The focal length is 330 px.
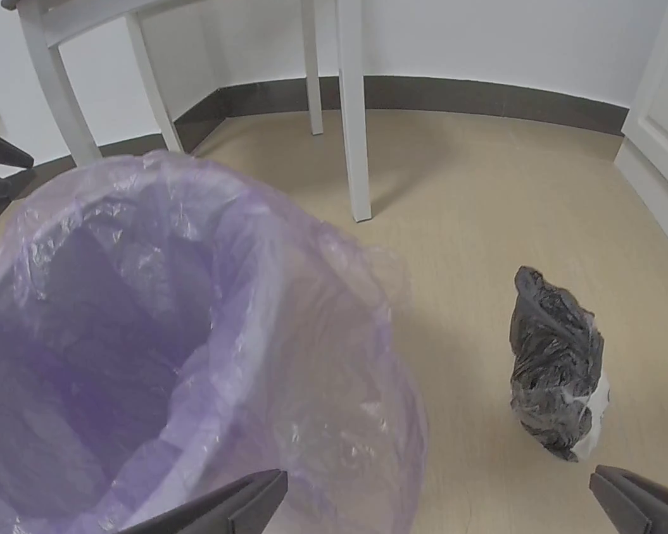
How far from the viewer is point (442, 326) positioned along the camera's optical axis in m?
0.37

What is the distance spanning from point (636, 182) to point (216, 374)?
2.743 feet

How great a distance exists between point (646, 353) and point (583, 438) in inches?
8.35

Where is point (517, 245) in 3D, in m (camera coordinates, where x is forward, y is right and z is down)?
(0.450, 0.276, -0.040)

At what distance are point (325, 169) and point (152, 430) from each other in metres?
0.54

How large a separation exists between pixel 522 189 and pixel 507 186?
30mm

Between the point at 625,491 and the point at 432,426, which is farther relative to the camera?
the point at 432,426

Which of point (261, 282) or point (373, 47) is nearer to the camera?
point (261, 282)

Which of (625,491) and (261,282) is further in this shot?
(261,282)

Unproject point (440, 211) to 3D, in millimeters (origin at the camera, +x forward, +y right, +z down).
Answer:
(527, 172, -95)

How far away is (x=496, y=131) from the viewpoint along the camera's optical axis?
2.429 feet

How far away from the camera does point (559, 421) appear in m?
0.19

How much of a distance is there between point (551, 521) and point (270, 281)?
1.037 feet

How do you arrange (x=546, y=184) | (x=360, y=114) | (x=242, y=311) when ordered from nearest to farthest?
(x=242, y=311) < (x=360, y=114) < (x=546, y=184)

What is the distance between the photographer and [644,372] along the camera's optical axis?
26.7 centimetres

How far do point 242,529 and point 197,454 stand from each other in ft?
0.10

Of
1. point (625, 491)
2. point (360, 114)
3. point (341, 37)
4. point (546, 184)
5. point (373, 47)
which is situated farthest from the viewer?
point (373, 47)

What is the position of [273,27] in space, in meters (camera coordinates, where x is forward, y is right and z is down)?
(0.779, -0.188, -0.608)

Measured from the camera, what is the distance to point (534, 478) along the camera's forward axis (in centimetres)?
23.0

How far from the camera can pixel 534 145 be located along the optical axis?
68.2 cm

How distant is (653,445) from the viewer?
0.21 meters

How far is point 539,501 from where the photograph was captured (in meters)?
0.21

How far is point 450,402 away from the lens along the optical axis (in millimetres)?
306
